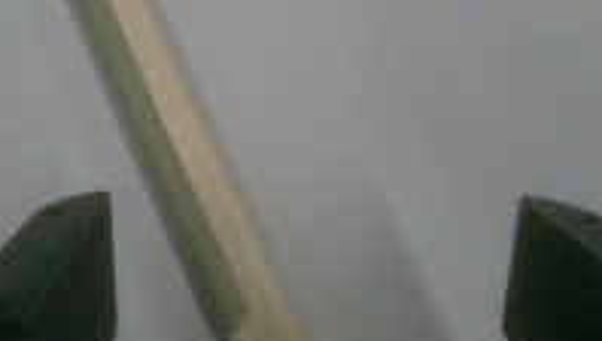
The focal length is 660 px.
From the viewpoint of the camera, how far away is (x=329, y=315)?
0.406ft

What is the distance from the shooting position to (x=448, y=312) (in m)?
0.128

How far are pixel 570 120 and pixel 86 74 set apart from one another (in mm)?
99

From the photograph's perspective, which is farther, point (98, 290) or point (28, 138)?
point (28, 138)

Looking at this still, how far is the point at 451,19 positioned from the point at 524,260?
65 millimetres

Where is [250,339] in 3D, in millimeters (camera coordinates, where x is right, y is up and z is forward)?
(-9, -31, 120)

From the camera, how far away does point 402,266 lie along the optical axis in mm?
128

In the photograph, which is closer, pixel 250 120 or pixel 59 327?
pixel 59 327

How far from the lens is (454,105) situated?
138 mm

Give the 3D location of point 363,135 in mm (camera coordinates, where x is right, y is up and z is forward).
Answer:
(12, 7, 134)

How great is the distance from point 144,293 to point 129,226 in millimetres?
13

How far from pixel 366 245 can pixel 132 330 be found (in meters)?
0.047

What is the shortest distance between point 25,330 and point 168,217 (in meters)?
0.062

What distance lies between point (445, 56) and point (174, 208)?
0.210ft

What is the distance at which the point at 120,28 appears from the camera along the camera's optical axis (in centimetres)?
13.0

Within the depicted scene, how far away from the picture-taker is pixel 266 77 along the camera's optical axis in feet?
0.437

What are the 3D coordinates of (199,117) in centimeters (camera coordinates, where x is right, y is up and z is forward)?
(-2.0, 1.0, 12.9)

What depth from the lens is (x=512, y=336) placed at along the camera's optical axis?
0.317ft

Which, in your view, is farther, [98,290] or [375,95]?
[375,95]

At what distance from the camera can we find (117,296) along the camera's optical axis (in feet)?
0.390

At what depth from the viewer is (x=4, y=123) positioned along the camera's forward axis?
4.87 inches
